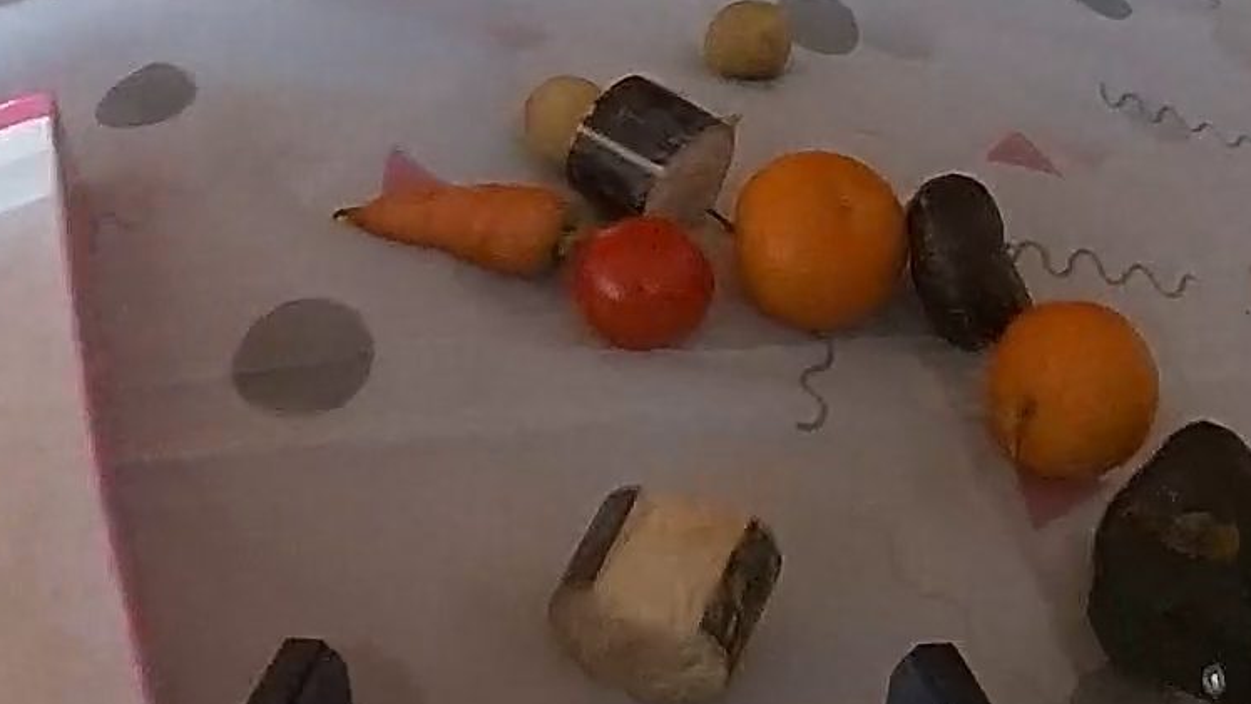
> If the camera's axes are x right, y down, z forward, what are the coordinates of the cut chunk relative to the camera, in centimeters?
(0.8, 3.1, 15.3)
